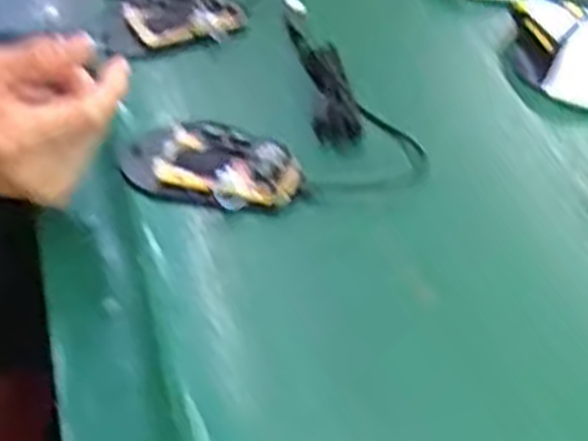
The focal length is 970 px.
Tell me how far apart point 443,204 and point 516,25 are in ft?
0.695

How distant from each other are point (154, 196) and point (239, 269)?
73 mm

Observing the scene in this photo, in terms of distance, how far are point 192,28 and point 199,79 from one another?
0.120ft

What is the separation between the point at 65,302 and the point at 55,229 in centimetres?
5.9

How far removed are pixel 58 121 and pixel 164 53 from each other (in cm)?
20.2

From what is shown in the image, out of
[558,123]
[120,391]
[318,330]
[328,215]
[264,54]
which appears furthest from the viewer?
[264,54]

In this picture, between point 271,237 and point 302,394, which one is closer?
point 302,394

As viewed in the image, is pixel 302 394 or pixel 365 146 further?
pixel 365 146

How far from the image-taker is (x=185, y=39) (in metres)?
0.683

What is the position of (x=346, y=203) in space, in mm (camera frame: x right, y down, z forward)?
(31, -10, 577)

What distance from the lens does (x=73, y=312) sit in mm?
490

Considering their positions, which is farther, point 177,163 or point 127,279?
point 177,163

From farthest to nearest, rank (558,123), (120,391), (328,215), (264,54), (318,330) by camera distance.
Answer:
(264,54) > (558,123) > (328,215) > (318,330) > (120,391)

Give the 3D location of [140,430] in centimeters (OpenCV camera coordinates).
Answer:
(-7.1, 9.7, 45.2)

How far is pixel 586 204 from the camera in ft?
1.911

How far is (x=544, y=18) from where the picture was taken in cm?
68.4

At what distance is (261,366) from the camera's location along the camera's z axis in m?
0.493

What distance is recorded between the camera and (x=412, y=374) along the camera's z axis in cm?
50.1

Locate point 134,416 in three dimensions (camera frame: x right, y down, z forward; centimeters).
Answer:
(-7.4, 9.1, 45.6)

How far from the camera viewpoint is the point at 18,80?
50.2 cm

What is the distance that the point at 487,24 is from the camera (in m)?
0.739

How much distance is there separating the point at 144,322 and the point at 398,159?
20.0cm

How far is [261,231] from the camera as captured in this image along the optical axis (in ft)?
1.818
